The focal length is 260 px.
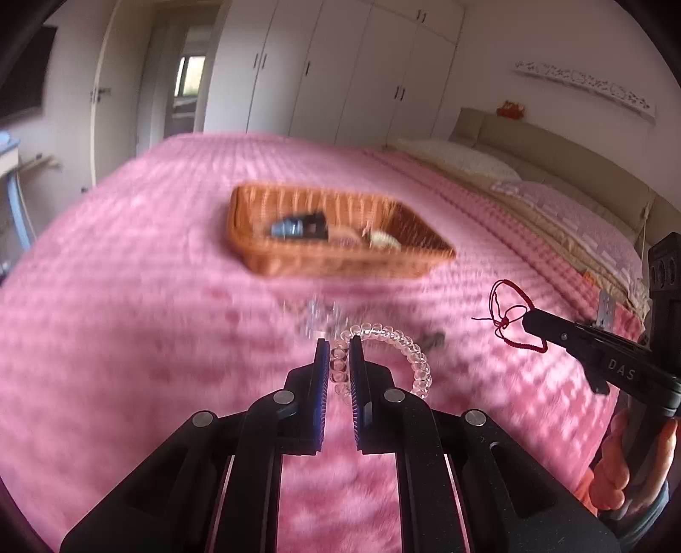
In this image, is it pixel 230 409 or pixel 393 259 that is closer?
pixel 230 409

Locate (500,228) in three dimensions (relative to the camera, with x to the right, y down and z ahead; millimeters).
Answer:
(534, -178, 746)

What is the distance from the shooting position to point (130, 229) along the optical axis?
28.7 centimetres

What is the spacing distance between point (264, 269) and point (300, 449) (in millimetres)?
223

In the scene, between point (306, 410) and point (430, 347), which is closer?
point (306, 410)

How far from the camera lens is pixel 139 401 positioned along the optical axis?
0.131 meters

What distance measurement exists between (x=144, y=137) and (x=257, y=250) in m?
3.969

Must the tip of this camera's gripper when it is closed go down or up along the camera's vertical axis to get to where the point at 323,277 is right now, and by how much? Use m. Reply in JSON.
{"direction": "up", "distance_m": 0.039}

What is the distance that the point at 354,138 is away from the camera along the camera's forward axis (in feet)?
6.716

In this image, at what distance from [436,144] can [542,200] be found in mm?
820

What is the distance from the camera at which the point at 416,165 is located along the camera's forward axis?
124.4 centimetres

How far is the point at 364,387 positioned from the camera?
0.085 meters

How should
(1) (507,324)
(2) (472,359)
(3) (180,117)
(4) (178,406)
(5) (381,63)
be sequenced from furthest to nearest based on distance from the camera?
1. (3) (180,117)
2. (5) (381,63)
3. (1) (507,324)
4. (2) (472,359)
5. (4) (178,406)

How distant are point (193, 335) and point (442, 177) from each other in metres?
1.243

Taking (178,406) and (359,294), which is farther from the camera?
(359,294)

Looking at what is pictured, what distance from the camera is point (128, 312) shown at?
0.609 feet

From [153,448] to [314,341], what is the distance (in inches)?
6.41

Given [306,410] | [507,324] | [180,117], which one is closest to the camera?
[306,410]

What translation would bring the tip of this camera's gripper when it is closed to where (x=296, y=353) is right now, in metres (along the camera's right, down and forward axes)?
(-0.036, 0.026, 0.081)

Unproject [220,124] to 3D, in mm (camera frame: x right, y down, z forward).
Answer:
(-924, -1211, 1606)

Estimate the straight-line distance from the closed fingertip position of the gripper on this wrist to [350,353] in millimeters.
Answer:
22

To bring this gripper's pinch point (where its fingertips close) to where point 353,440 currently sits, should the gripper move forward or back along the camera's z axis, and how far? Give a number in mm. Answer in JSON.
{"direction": "forward", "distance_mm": 29}

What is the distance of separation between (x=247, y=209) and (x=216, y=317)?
0.634 feet

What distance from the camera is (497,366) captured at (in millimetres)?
250

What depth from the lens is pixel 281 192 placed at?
376 mm

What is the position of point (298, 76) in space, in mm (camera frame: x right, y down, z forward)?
(-325, -1598, 1560)

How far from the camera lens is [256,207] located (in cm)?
36.7
